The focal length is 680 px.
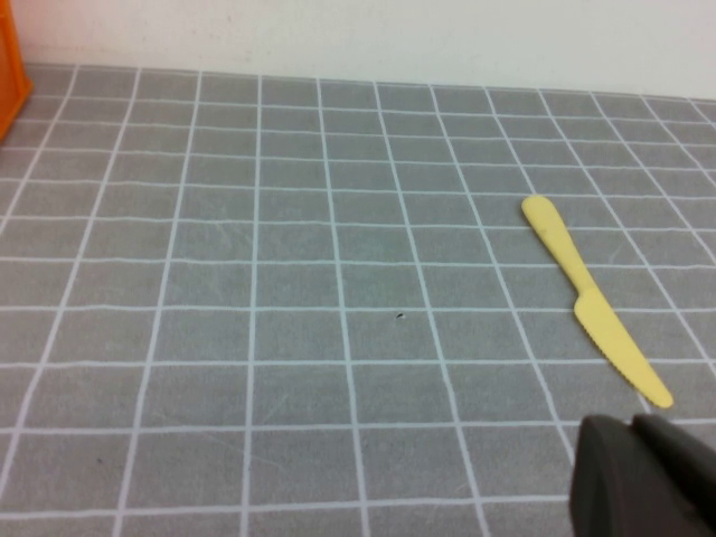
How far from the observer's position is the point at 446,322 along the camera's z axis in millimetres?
398

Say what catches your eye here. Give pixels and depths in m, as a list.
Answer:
- yellow knife (593,297): 0.424 m

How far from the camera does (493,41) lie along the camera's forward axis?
61.1cm

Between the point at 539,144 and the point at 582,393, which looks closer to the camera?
the point at 582,393

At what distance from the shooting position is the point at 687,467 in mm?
95

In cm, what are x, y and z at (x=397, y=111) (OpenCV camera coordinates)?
(3.6, -14.9, 58.8)

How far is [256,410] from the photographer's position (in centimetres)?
33.6

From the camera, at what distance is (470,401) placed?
0.36 m

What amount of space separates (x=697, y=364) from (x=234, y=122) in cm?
37.1

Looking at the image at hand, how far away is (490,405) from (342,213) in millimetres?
177

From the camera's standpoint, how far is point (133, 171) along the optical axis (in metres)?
0.47

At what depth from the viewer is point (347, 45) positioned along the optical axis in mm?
599

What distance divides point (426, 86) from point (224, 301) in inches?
13.38

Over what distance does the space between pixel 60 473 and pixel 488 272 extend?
0.889 ft

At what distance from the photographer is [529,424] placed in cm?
35.1

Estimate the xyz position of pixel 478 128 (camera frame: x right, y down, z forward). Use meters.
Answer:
(0.105, -0.133, 0.581)

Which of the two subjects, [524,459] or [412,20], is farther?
[412,20]

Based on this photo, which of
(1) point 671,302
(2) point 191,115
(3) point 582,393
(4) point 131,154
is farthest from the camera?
(2) point 191,115
